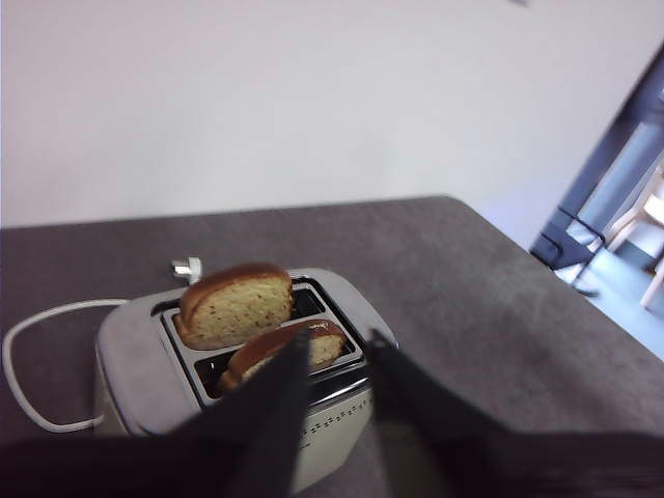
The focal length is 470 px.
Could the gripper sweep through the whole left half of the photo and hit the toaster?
Yes.

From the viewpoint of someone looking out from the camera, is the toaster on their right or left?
Left.

